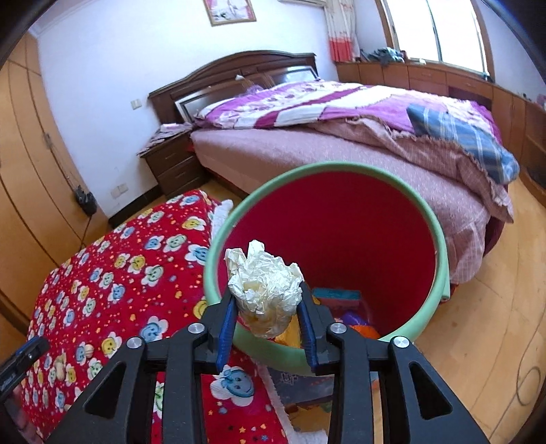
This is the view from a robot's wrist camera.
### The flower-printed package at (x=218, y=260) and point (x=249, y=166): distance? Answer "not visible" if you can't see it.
not visible

### Say the depth of the bin at (x=442, y=260). Answer "not visible" if you can't see it.
about 5.2 inches

### Give the pixel coordinates of the crumpled paper. Answer "not visible" if you can't see it.
(x=264, y=290)

